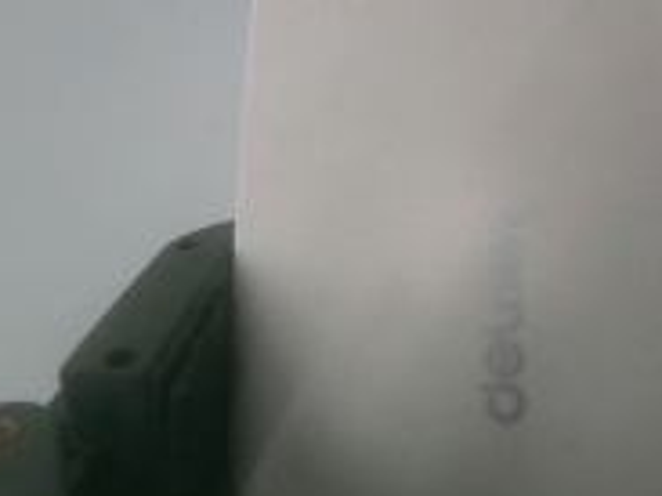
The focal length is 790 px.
Q: depth from camera for the spot at pixel <613, 143>
Report lengths in cm. Roughly is fine.
A: 8
Q: Depth of the spot at pixel <309, 121> from the viewer? Report lengths in cm. Roughly is fine.
A: 9
Q: How far does the spot at pixel <388, 284> lie from the point of view of this shot? Report lengths in cm. Roughly is fine.
A: 8
Q: Length of the straight line joining the spot at pixel <110, 414> and the spot at pixel <309, 121>? Report lengths in cm. Roughly is fine.
A: 4
Q: i need the depth for the spot at pixel <403, 313>
Report lengths in cm. Roughly is fine.
A: 8
Q: Now determine: the spot at pixel <287, 27> or the spot at pixel <110, 414>, which is farther from the camera?
A: spot at pixel <287, 27>
